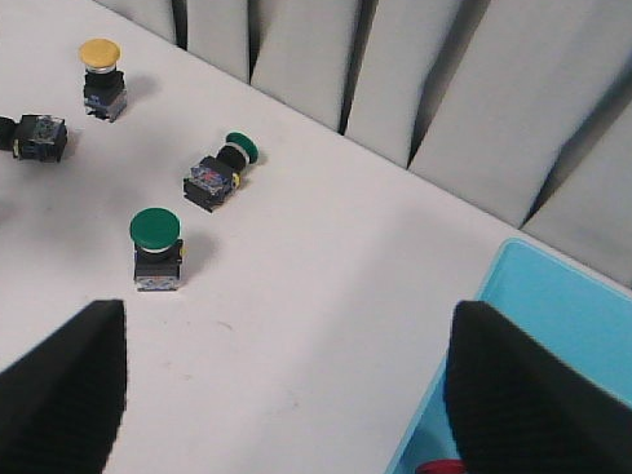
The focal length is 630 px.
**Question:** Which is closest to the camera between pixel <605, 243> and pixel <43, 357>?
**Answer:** Pixel <43, 357> is closest.

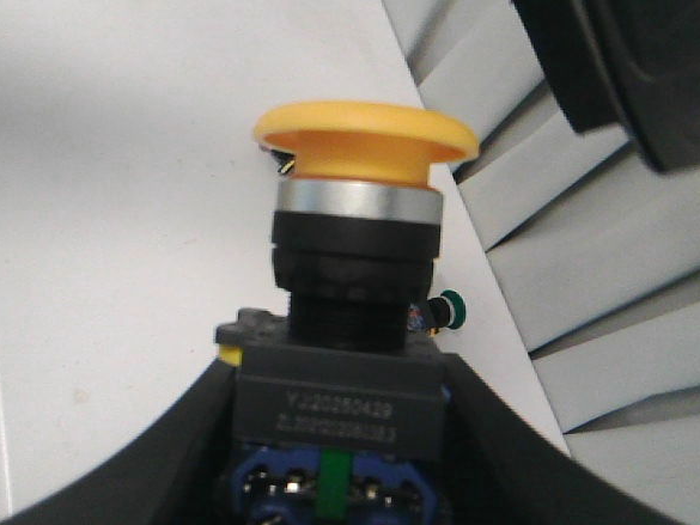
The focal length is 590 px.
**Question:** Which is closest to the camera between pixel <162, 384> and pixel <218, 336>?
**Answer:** Pixel <218, 336> is closest.

